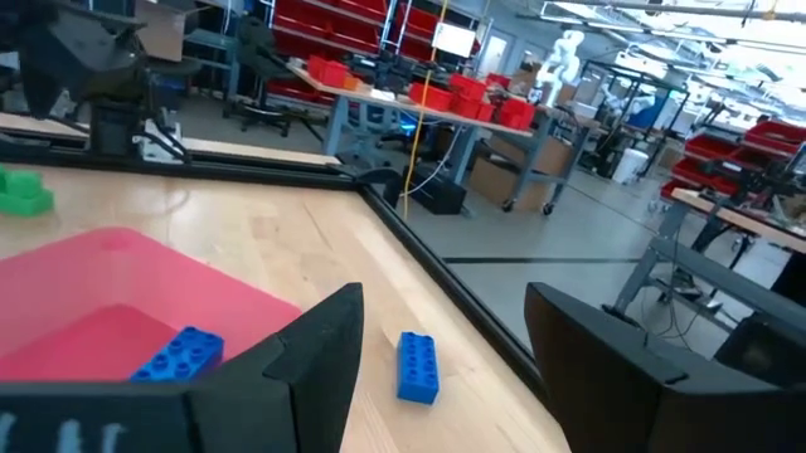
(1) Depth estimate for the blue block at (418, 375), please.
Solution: The depth is 33.8cm.
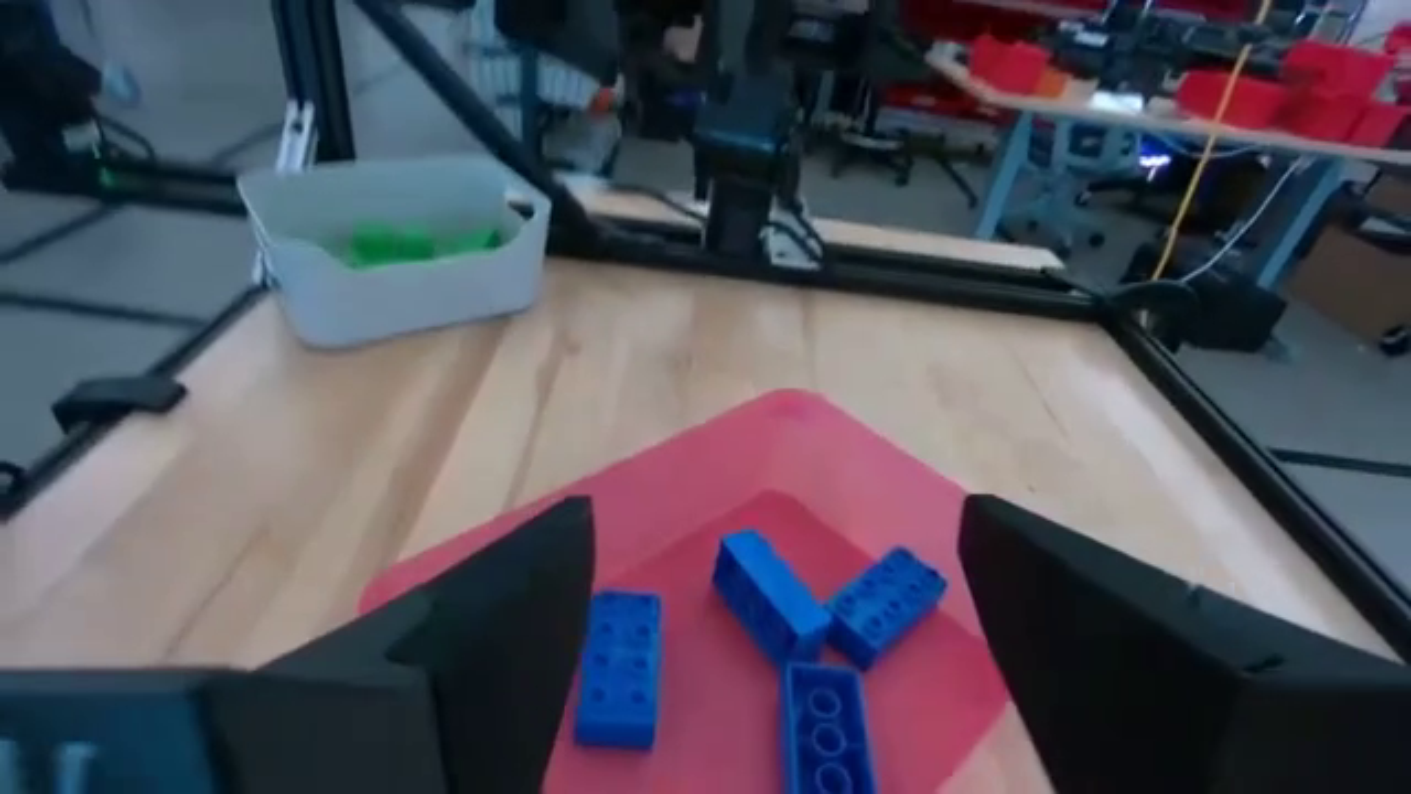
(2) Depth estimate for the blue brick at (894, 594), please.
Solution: The depth is 34.4cm.
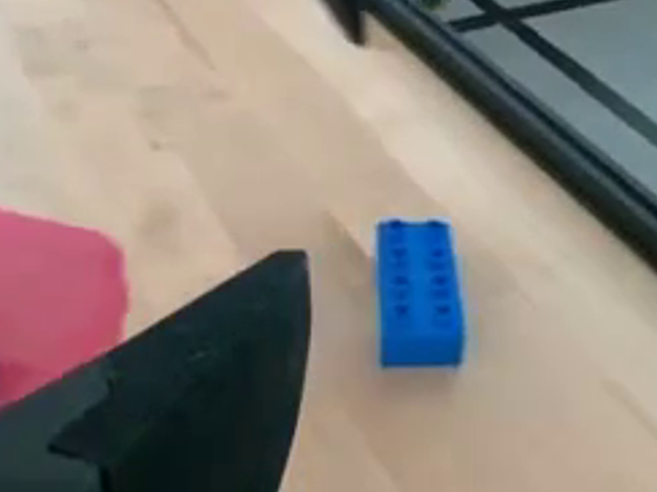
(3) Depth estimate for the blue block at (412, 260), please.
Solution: The depth is 35.8cm.
